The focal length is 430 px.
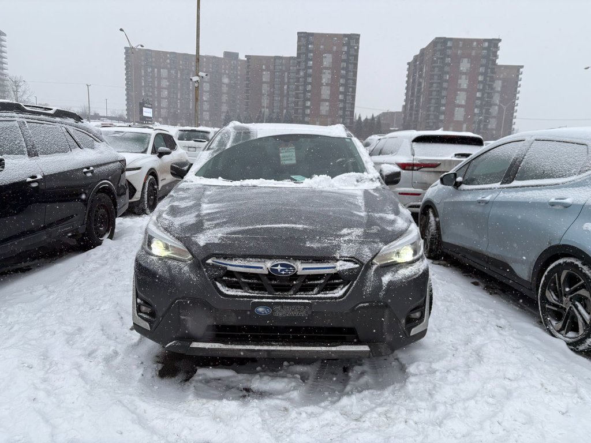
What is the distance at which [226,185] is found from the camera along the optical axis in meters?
3.49

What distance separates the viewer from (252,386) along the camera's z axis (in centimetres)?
269

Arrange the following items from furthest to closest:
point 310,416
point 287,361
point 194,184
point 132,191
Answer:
point 132,191
point 194,184
point 287,361
point 310,416

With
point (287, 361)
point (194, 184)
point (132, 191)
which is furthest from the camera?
point (132, 191)

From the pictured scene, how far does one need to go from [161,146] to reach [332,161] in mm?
6747

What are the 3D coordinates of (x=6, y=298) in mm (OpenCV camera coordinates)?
(-2646, 706, 3971)

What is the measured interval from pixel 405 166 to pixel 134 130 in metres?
6.04

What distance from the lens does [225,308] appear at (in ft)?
7.98

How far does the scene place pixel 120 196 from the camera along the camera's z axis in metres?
6.27

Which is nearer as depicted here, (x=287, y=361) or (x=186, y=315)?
(x=186, y=315)

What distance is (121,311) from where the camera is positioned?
3.73 m

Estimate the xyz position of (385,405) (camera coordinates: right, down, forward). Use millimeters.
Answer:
(526, 1074, 2525)

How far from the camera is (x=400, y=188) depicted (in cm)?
750

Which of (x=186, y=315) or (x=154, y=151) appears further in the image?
(x=154, y=151)

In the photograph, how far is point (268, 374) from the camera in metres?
2.83

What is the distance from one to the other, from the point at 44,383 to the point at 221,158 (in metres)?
2.24

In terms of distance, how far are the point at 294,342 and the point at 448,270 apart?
136 inches

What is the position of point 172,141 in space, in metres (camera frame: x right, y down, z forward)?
(-3.00, -1.95, 10.59)

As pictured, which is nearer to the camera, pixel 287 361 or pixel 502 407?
pixel 502 407

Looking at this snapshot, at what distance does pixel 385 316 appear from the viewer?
2.51 meters

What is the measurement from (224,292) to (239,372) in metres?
0.71

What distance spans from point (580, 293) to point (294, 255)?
220cm

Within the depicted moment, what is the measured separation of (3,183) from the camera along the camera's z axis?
3.93 meters
